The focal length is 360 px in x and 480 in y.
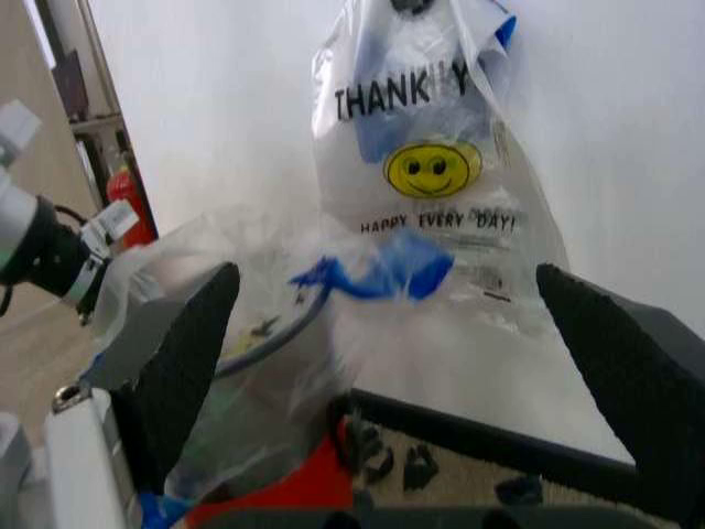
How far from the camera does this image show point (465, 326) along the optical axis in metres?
0.519

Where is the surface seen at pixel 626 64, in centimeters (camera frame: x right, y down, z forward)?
(26.4, -14.5, 33.6)

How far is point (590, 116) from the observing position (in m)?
0.363

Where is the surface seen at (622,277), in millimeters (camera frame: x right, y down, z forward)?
(302, 8, 390)

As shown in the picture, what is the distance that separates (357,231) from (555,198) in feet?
0.857

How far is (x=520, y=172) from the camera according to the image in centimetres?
39.4

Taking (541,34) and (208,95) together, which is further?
(208,95)

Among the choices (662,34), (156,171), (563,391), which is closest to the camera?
(662,34)

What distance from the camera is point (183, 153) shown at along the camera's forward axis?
0.776m

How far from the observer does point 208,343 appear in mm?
97

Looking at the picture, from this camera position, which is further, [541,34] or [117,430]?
[541,34]

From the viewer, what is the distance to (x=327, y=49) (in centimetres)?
47.9

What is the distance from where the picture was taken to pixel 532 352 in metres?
0.474

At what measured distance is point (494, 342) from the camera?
1.641 feet

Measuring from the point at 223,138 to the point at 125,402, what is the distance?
2.240 feet

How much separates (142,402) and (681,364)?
107 millimetres

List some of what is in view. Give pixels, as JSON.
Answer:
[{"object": "bag", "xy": [253, 320]}]

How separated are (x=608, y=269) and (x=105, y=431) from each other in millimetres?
472
